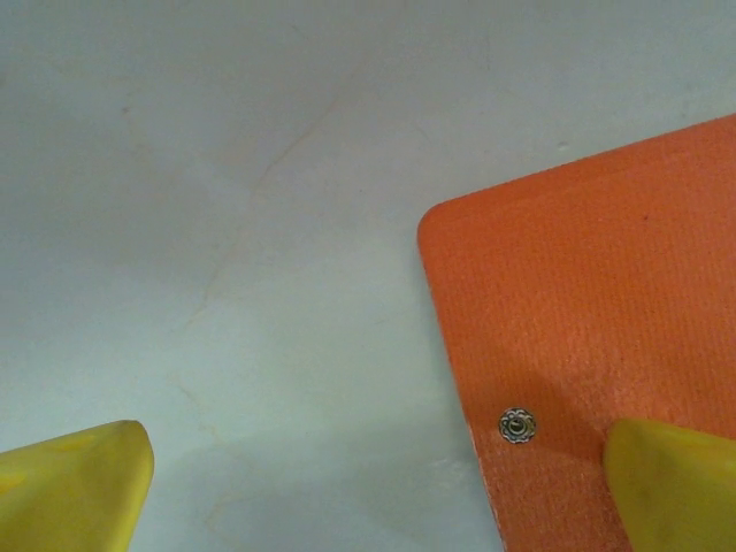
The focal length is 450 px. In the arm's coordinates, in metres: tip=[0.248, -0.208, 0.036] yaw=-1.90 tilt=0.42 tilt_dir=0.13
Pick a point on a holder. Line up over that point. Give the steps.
Holder: pixel (597, 288)
Going straight down, the gripper lands at: (392, 407)
Gap right in the picture ~ 0.046 m
Gap up in the picture ~ 0.030 m
Picture right, in the arm's axes = (cos(yaw), sin(yaw)) = (cos(-1.90), sin(-1.90)) = (-0.323, -0.946)
Picture up, in the arm's axes = (-sin(yaw), cos(yaw)) = (0.946, -0.323)
Move = gap right * picture right + gap up * picture up = 0.046 * (-0.323, -0.946) + 0.030 * (0.946, -0.323) = (0.014, -0.053) m
Target = tip + move = (0.248, -0.208) + (0.014, -0.053) = (0.262, -0.261) m
Distance to move = sqrt(0.014**2 + (-0.053)**2) = 0.055 m
Already lined up (within 0.02 m)? 0.055 >= 0.02, so no
